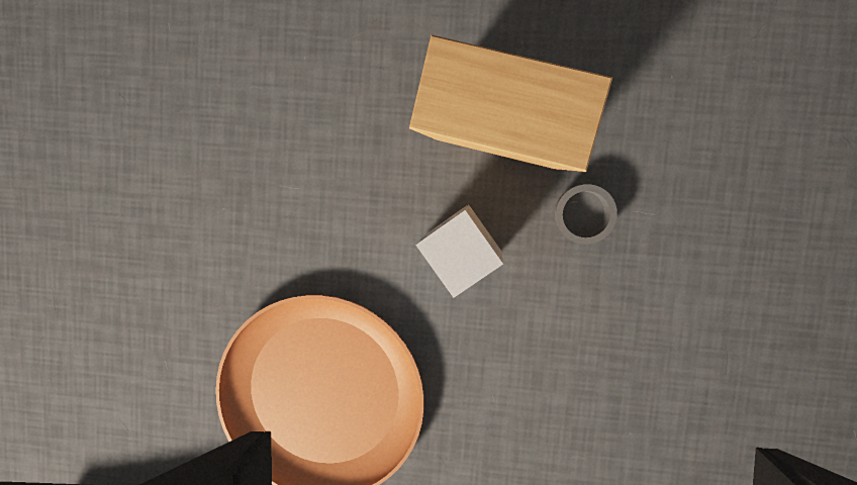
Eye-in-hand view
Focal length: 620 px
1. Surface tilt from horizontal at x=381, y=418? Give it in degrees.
~0°
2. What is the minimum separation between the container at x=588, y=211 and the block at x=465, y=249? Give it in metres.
~0.042 m
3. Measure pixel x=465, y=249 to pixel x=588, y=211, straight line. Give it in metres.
~0.100 m
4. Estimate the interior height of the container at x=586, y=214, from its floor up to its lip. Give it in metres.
~0.017 m
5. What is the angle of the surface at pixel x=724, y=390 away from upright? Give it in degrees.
~90°
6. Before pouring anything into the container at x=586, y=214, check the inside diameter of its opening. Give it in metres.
~0.031 m
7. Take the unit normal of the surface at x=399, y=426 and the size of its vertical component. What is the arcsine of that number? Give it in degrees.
~66°
